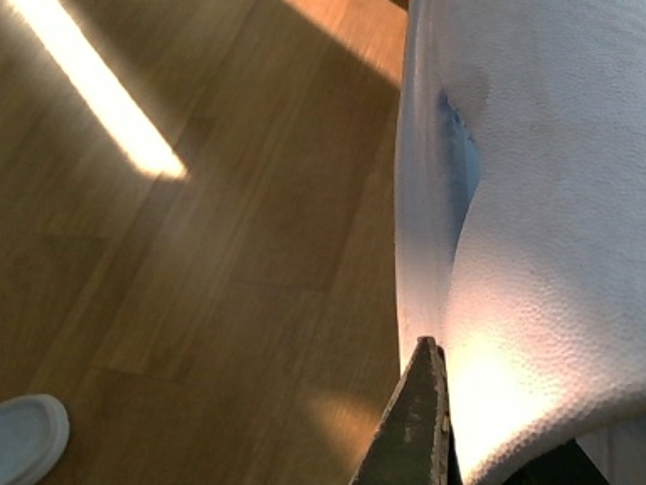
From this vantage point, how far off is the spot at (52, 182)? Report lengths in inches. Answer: 32
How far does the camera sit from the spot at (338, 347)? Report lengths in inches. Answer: 24
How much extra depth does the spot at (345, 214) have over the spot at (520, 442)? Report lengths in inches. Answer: 24
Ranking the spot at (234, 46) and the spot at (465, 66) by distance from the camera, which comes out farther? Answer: spot at (234, 46)
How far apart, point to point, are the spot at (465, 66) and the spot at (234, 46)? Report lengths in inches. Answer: 32
